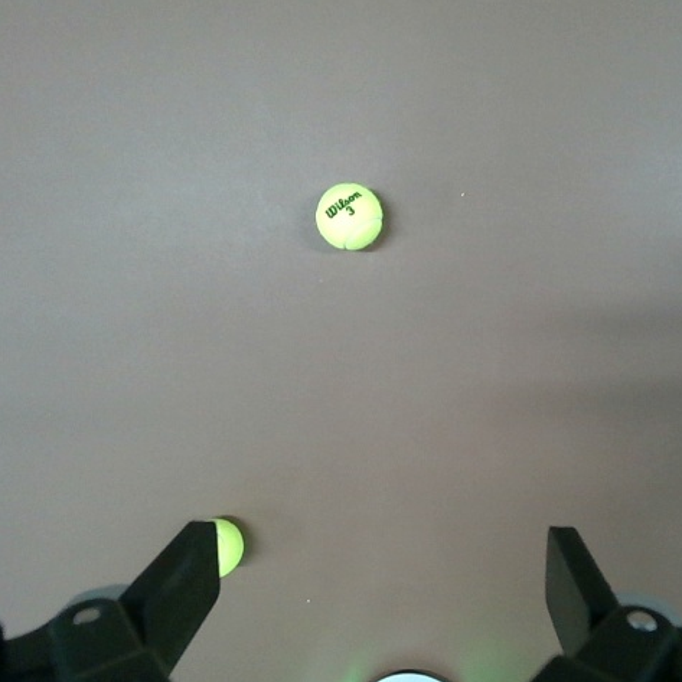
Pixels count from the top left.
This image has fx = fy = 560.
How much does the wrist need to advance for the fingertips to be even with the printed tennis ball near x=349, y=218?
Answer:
0.417 m
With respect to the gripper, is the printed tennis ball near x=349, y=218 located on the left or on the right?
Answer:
left
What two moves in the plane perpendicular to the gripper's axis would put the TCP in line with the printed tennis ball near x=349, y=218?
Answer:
left by 0.060 m, up by 0.156 m
